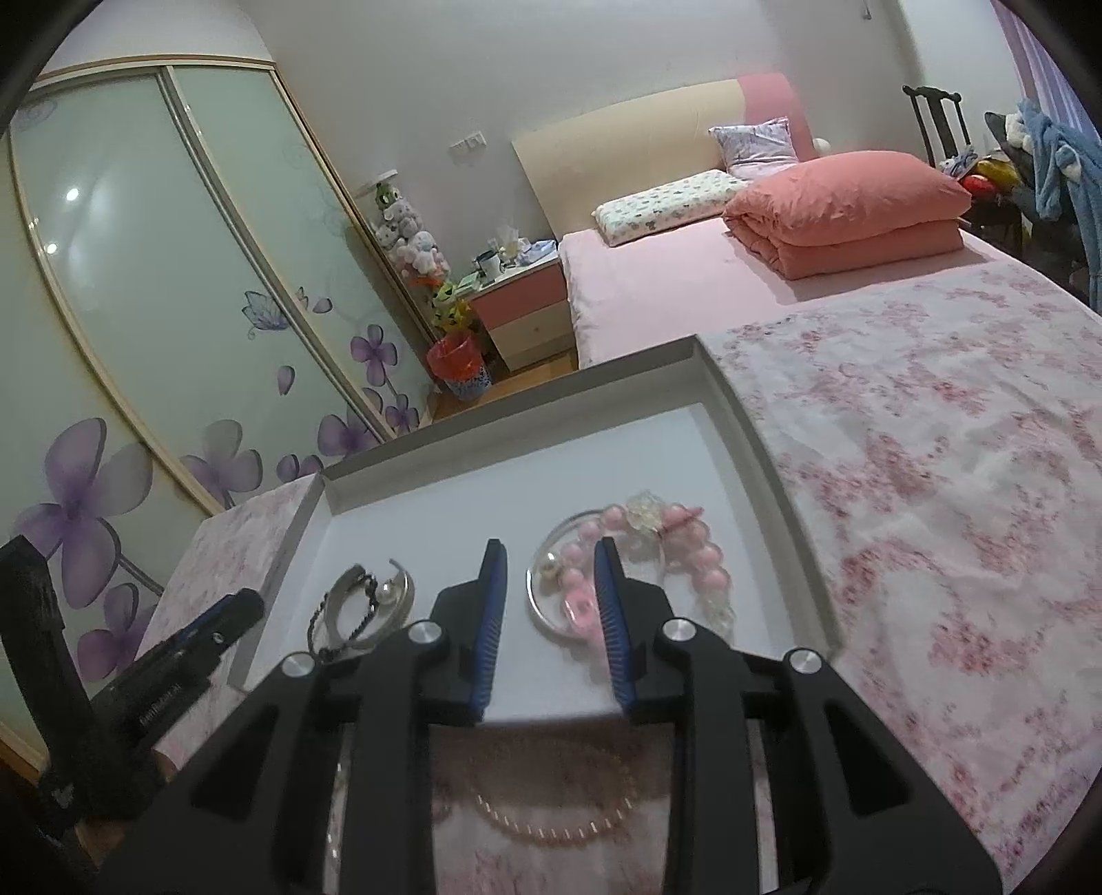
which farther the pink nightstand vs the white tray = pink nightstand
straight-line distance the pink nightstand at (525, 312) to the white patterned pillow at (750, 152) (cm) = 134.0
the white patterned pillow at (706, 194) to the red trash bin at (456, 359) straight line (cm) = 131.2
